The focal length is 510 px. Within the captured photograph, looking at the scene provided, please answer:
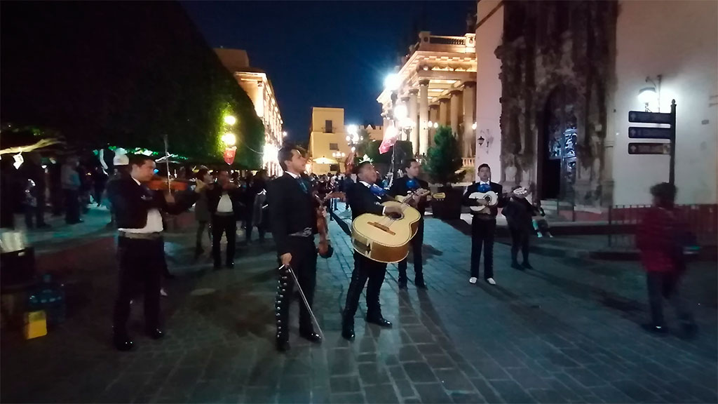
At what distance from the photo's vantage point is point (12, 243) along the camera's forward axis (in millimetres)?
5797

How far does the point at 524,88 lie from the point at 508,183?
4.14m

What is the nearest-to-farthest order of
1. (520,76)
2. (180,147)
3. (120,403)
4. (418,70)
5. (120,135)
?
(120,403) → (120,135) → (180,147) → (520,76) → (418,70)

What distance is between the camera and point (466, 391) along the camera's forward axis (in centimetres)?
407

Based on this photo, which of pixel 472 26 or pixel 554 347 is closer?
pixel 554 347

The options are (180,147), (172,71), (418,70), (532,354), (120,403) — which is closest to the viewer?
(120,403)

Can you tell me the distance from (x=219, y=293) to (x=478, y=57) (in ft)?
75.5

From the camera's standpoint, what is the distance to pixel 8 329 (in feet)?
17.6

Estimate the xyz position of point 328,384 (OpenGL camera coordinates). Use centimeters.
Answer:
(-25, -150, -420)

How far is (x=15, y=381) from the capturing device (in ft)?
13.9

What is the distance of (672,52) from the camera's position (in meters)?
14.8

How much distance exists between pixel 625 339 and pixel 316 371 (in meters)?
3.26

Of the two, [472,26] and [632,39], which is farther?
[472,26]

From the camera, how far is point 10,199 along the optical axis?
9555 millimetres

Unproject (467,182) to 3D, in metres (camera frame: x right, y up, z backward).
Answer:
(6.30, 1.12, -29.59)

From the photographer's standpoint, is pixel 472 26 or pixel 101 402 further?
pixel 472 26

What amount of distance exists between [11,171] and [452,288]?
29.2ft

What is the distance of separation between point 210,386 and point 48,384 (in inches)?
52.5

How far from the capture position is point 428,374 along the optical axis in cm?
440

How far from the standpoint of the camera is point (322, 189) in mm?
7156

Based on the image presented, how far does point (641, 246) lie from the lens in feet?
18.4

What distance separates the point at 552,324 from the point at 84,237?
847 cm

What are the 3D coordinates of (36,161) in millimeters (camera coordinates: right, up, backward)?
(-7002, 874, -11031)
